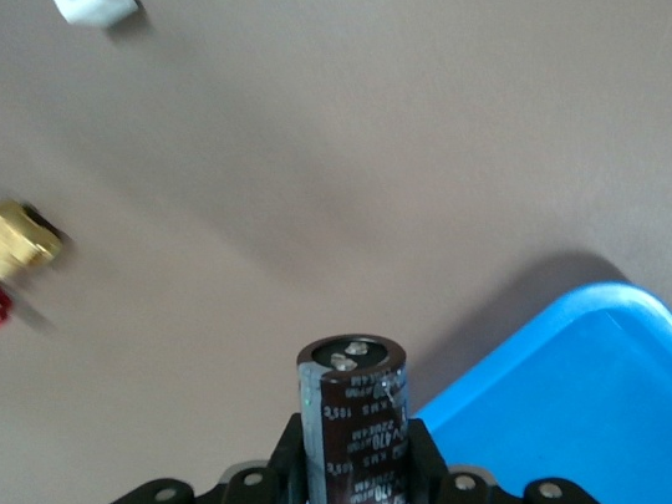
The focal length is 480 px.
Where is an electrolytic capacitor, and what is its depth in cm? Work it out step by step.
Position in the image: (355, 408)
Edge pixels: (305, 453), (407, 449)
Size in the image = √((407 − 305)² + (453 − 449)²) = 102 px
Physical size ≈ 2.8 cm
Distance = focal length × physical size / size in the image = 480 × 2.8 / 102 = 13.2 cm
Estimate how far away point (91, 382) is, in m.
0.324
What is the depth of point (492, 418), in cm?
29.5
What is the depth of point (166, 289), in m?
0.295
